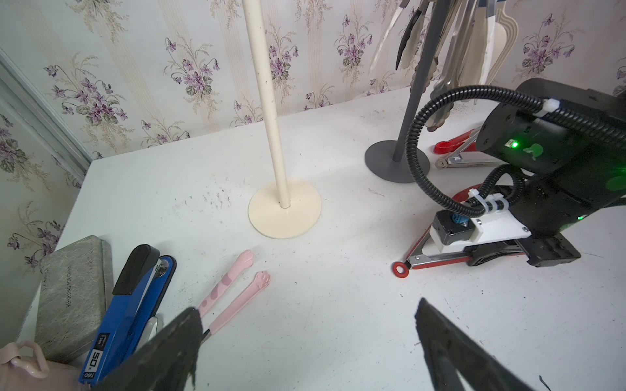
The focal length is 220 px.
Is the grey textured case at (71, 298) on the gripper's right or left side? Left.
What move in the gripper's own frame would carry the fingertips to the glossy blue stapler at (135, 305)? Left by 22.3 cm / down by 15.9 cm / forward by 12.8 cm.
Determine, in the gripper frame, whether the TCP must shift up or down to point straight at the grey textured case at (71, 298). Down.
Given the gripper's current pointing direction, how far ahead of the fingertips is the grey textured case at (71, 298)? 13.6 cm.
